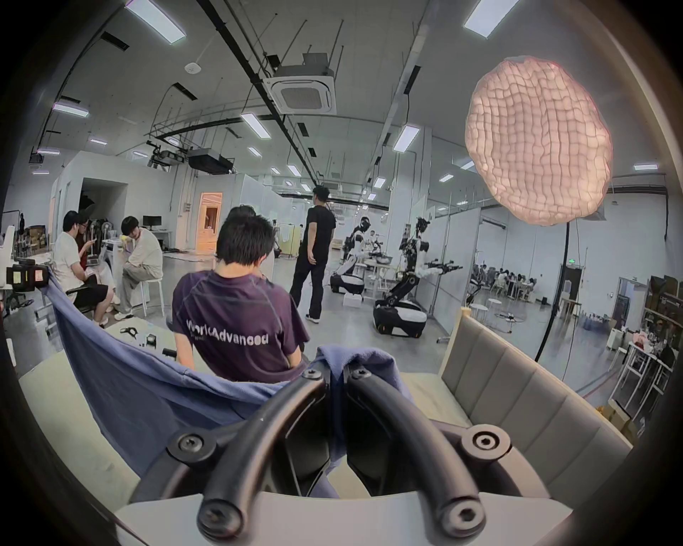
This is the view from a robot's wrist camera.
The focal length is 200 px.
Operator: Give me the range from the camera to pixel 273,288. No need to be exact. Write numbers in words.
Robot: two feet
Operator: Camera-to-pixel 465,223 range? No need to be exact. Write numbers in words.
Robot: eight feet
Operator: Which one is less deep in the scene, pixel 426,369 or pixel 191,237?
Robot: pixel 426,369
Operator: What distance is pixel 439,331 from the camera at? No need to be exact. Write numbers in words.
Robot: nine feet
Operator: What's the camera's distance to pixel 234,114? No need to be exact. Write numbers in words.
Robot: thirteen feet
Operator: What distance is pixel 376,342 from the camera at? No need to be exact. Write numbers in words.
Robot: seven feet
